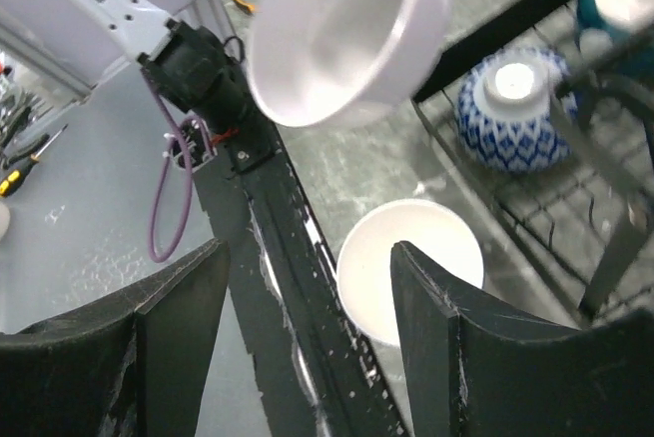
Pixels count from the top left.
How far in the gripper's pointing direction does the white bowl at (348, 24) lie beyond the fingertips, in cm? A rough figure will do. 14cm or so.
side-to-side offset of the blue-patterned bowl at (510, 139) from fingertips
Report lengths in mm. 156mm right to line up with the blue-patterned bowl at (510, 139).
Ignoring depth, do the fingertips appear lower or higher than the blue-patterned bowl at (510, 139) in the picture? In the picture, the fingertips appear lower than the blue-patterned bowl at (510, 139).
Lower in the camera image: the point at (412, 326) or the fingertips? In the camera image, the point at (412, 326) appears lower than the fingertips.
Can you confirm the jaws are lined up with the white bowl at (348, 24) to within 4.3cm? yes
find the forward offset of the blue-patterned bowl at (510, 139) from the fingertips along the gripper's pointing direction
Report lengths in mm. Roughly 182mm.
